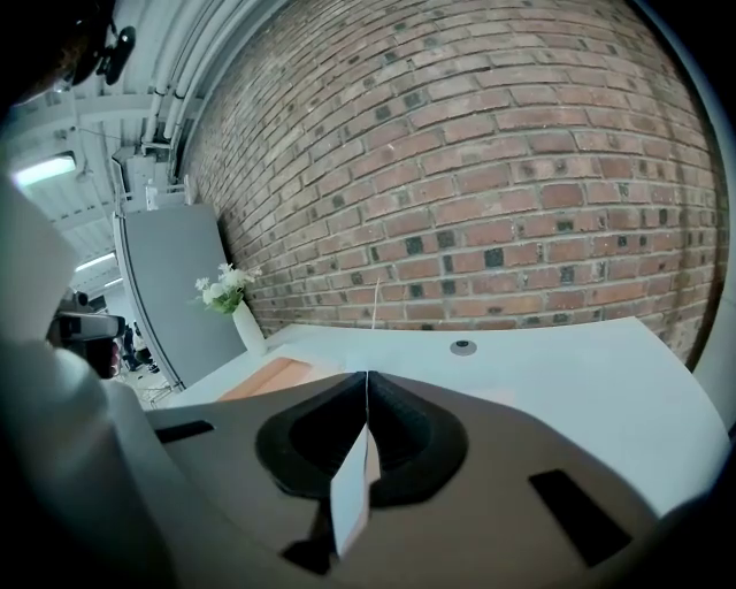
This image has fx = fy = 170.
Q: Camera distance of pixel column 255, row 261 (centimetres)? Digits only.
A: 79.3
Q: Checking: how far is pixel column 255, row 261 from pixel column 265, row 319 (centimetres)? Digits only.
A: 36.2
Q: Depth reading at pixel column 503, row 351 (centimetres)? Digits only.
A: 30.0
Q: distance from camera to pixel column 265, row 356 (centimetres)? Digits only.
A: 54.8
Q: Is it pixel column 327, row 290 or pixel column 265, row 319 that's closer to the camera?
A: pixel column 327, row 290
